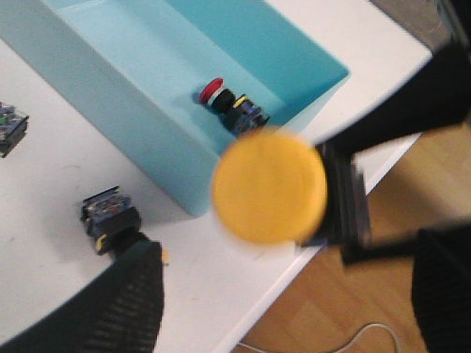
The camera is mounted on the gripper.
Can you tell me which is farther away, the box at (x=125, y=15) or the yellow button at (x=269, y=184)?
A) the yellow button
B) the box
B)
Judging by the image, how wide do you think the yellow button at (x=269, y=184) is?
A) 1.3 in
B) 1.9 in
A)
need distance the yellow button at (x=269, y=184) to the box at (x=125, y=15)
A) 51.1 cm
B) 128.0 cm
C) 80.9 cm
A)
